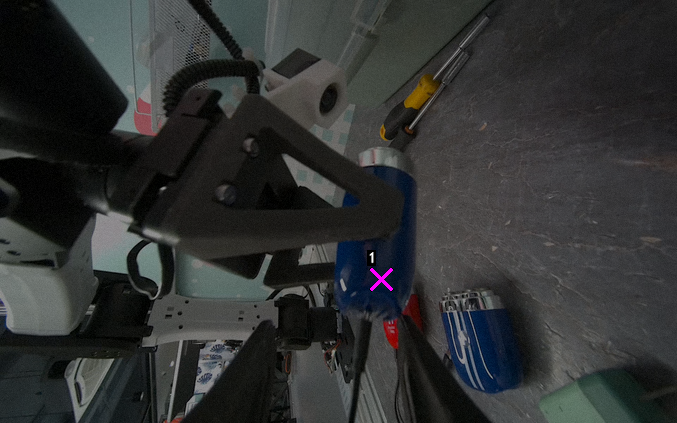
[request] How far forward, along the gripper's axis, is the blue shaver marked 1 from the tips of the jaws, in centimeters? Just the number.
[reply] 0.7
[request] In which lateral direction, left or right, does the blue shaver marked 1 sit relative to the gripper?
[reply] right
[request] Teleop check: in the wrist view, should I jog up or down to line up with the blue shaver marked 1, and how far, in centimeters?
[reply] 2.3 up
